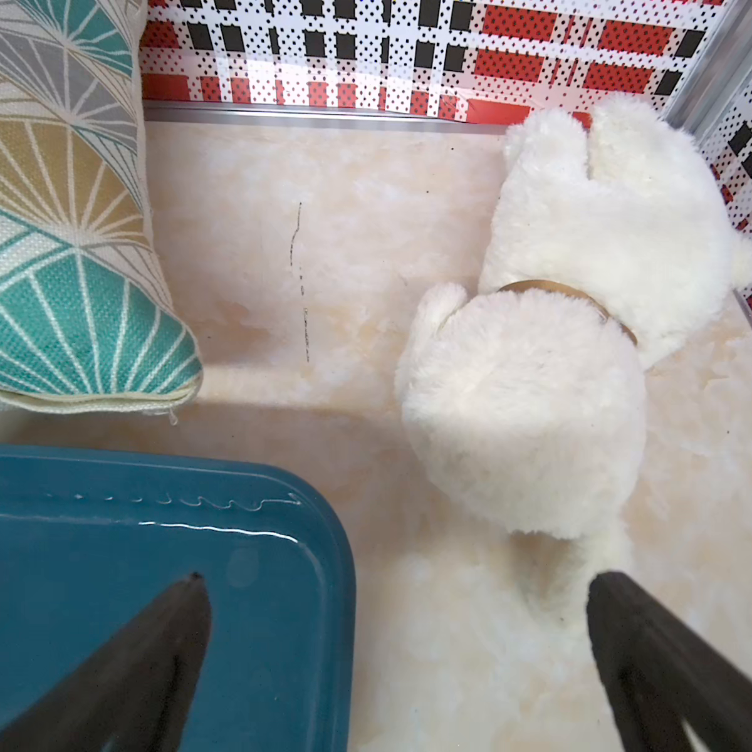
How far forward until the jaws are level with the white plush toy at <537, 390> (centimetres)?
9.2
What direction, left or right, puts the gripper in line with the white plush toy at <537, 390>?
right
